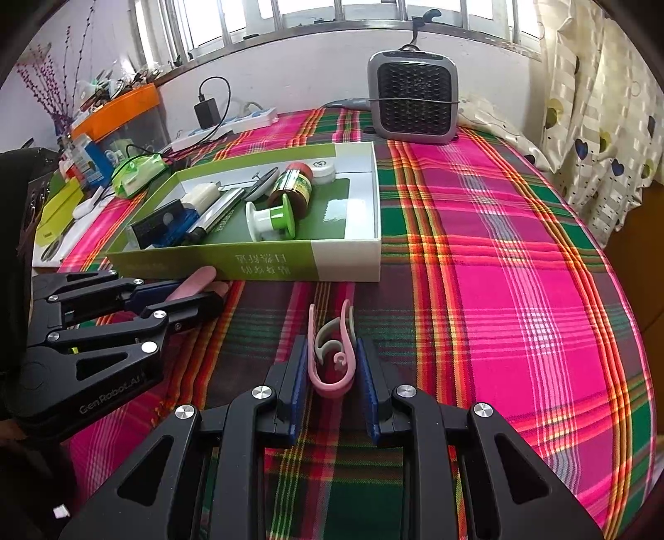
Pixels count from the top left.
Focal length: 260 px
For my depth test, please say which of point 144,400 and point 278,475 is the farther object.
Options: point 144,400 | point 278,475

point 144,400

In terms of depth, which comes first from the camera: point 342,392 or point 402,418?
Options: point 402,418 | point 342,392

point 402,418

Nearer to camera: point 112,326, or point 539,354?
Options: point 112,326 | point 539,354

point 112,326

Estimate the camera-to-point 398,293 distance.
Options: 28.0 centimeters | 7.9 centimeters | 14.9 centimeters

14.9 centimeters

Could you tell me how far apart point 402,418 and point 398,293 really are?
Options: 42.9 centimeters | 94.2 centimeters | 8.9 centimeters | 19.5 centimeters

8.9 centimeters

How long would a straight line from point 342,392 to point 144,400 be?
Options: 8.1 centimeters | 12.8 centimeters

12.8 centimeters

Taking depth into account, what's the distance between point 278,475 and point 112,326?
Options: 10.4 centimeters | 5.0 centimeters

10.4 centimeters

